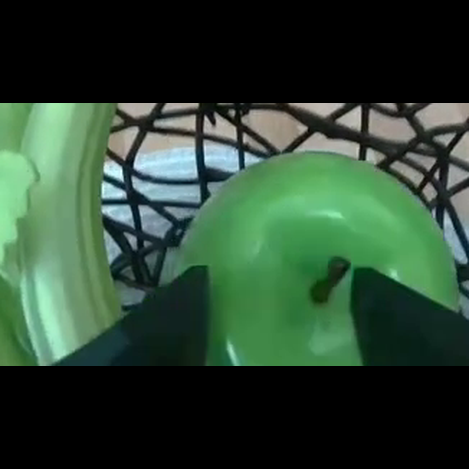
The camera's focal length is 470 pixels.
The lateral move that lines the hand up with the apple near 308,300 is 0.3 inches to the right.
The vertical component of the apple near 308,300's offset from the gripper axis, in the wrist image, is 0.2 inches down.
